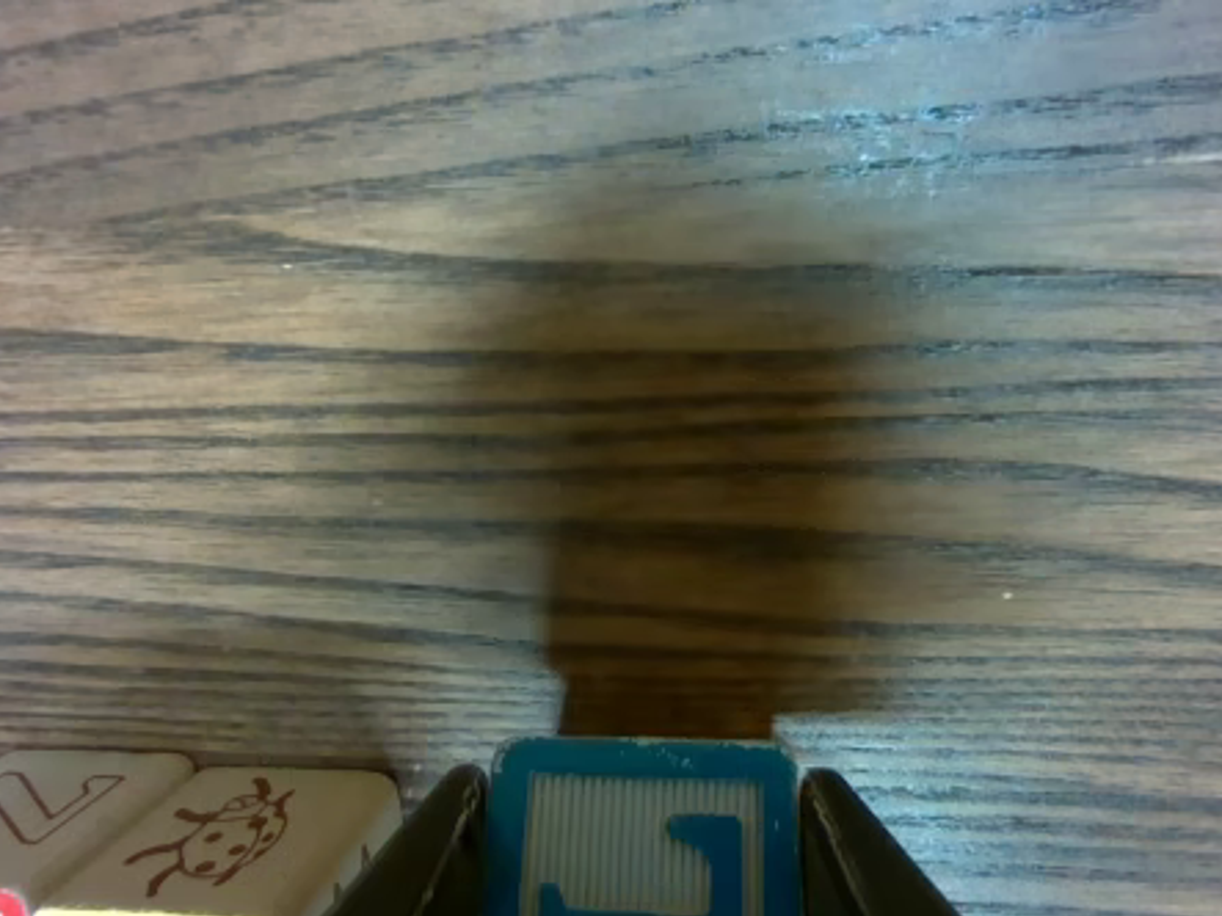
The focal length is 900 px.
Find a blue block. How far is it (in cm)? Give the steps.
Pixel: (644, 867)
Endpoints: (489, 866), (798, 866)
Span in the image = 798 - 489 = 309 px
Real span ~ 3.0 cm
Distance = focal length * real span / span in the image = 900 * 3.0 / 309 = 8.7 cm
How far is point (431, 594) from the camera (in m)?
0.115
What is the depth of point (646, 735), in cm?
11.5
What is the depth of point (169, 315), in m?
0.112
